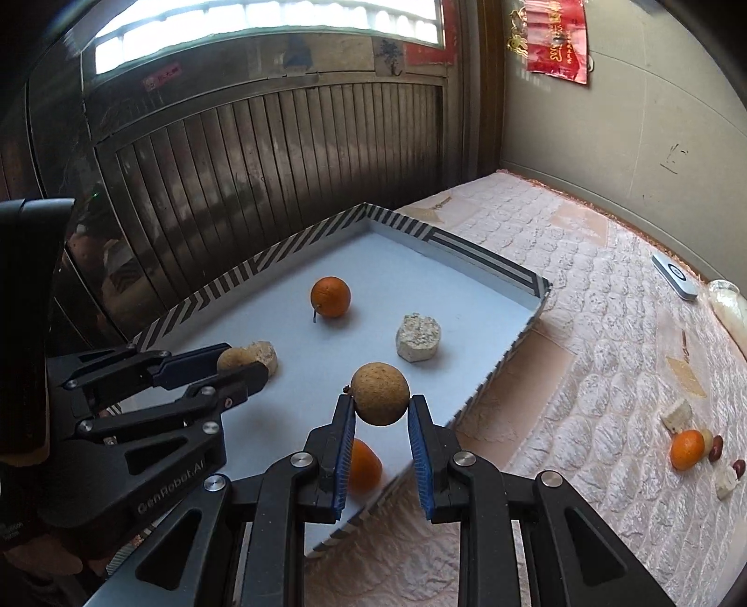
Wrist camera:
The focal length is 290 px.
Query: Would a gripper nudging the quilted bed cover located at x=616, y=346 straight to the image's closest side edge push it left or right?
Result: right
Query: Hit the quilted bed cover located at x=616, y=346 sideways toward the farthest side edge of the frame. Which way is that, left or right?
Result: left
